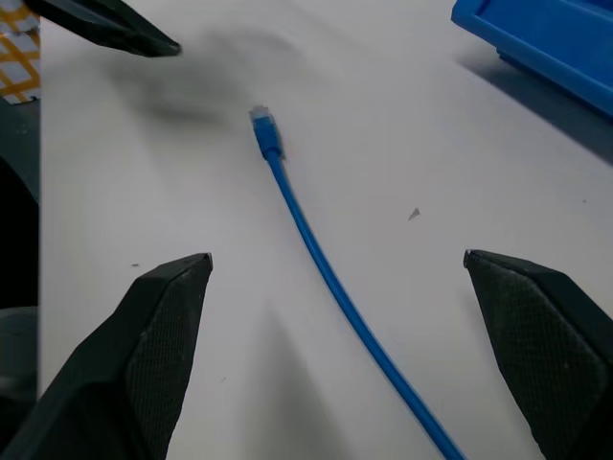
- Depth estimate for the spot at x=595, y=75, please. [mm] Just the number.
= 162
- From where this photo was taken, how far away is the spot at x=296, y=257, in mm? Just the number.
= 169
- Hey, which is nearer the camera, the spot at x=303, y=356 or the spot at x=46, y=282?
= spot at x=303, y=356
- For this image, determine the depth of the spot at x=132, y=103. [mm] Just the number.
= 258
- I want to know how far the spot at x=490, y=36 is from the camera. [mm] Just the number.
= 198
- What depth would a depth sensor at the camera report for the spot at x=282, y=282, in mm? Just the number.
= 163
- How long would a straight line from the spot at x=46, y=282 to the spot at x=132, y=103 be, in mm? Just the number.
= 136
- In three-dimensional space, how far apart are the spot at x=296, y=257 and the spot at x=303, y=356, in mm? Just the number.
= 44
